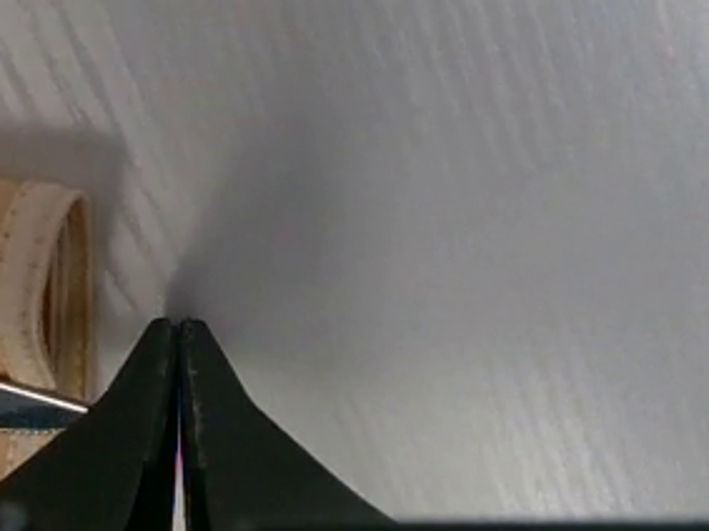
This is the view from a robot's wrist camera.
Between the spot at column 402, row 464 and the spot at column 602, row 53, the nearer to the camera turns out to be the spot at column 602, row 53.
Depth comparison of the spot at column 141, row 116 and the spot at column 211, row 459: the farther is the spot at column 141, row 116.
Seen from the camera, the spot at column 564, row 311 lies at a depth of 13.9 cm.
